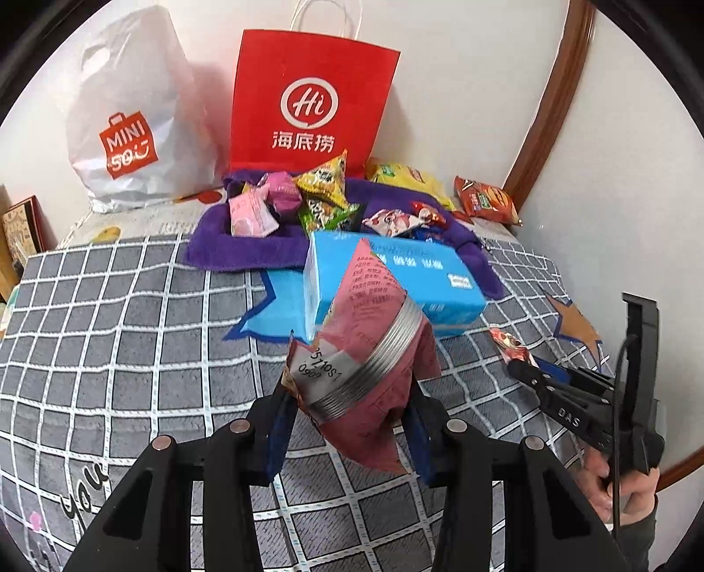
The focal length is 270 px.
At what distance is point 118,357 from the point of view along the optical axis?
158mm

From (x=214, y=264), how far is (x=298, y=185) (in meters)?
0.12

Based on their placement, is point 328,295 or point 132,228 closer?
point 328,295

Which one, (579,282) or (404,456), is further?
(579,282)

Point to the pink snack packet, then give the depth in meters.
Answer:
(365, 352), 0.087 meters

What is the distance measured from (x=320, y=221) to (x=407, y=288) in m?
0.14

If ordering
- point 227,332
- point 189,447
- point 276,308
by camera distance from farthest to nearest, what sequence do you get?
point 276,308 > point 227,332 > point 189,447

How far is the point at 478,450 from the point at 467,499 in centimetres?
1.9

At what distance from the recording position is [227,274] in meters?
0.25

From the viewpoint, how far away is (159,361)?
170mm

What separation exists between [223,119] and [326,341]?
1.560 feet

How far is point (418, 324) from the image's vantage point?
0.09 meters

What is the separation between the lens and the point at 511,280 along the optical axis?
0.37 m

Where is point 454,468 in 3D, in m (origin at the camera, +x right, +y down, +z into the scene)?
(0.030, 0.045, 0.060)

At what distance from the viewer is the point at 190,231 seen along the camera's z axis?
289 millimetres

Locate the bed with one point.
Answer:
[111, 329]

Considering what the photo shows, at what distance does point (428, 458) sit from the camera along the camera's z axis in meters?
0.07

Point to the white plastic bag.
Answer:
(131, 118)

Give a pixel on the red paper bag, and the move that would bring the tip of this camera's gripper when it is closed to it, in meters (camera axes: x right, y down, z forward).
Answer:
(311, 95), offset (-0.051, -0.334, 0.169)

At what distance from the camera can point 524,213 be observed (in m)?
0.60

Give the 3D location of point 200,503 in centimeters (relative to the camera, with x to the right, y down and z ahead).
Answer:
(-8.8, 11.9, 11.1)
